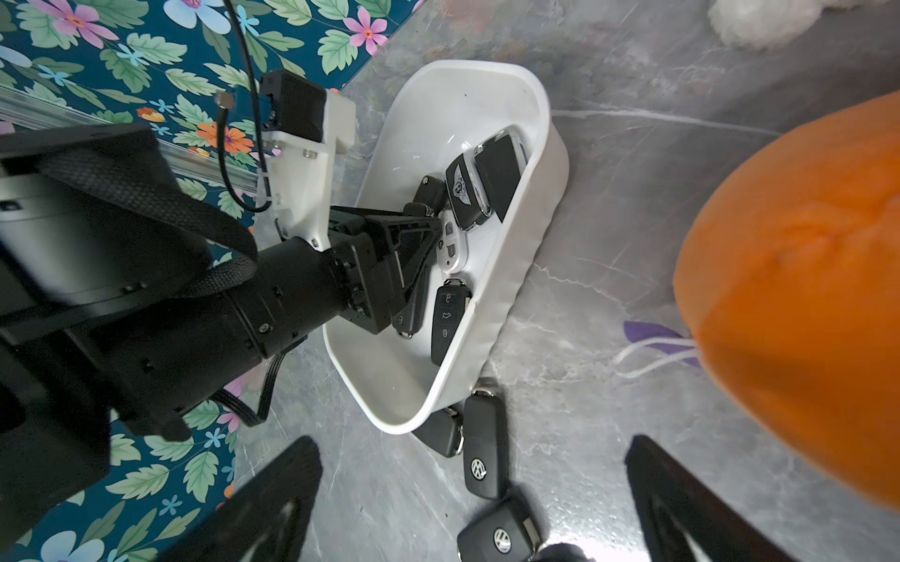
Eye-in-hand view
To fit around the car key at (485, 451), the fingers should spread 3.1 centimeters.
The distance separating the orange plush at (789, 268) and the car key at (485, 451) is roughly 19.6 centimeters.
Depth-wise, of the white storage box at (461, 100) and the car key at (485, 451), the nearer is the car key.
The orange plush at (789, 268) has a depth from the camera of 8.4 centimeters.
